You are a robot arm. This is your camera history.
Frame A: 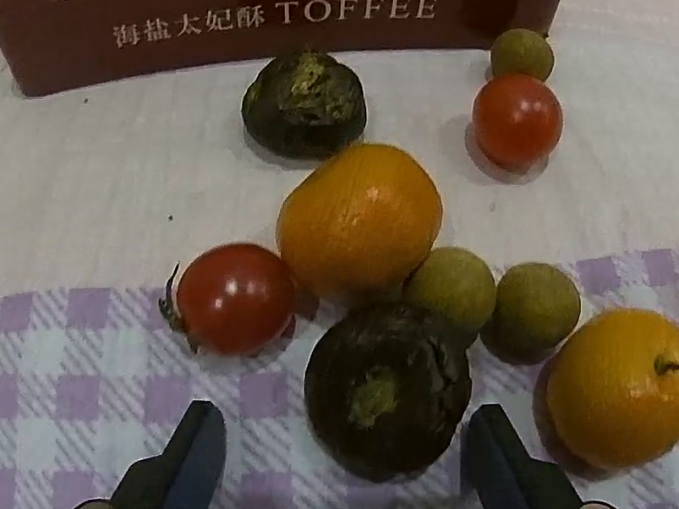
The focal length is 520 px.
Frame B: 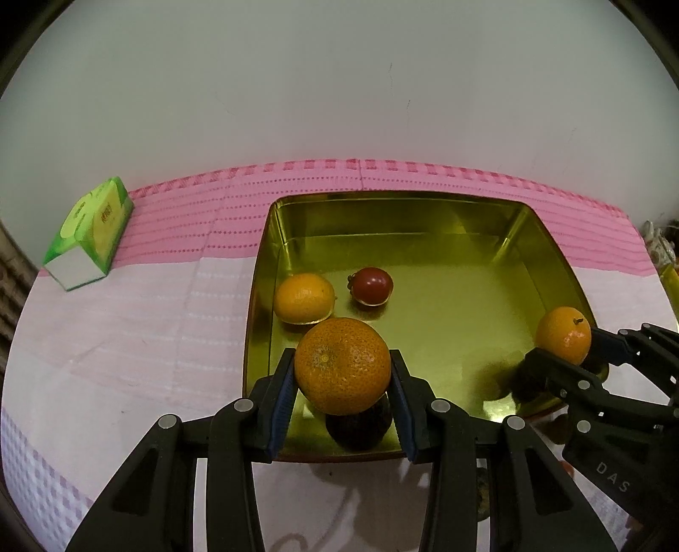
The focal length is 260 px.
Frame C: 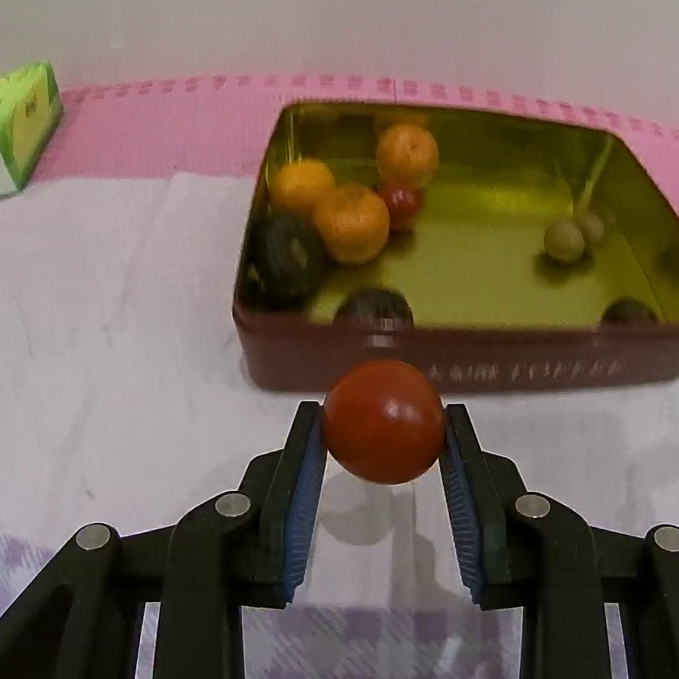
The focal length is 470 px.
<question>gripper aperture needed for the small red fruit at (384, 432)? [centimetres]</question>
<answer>2.9cm.</answer>
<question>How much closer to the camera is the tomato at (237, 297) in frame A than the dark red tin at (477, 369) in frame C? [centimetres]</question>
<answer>7.6cm.</answer>
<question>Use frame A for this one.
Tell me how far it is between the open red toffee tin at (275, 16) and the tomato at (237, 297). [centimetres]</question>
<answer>11.4cm.</answer>
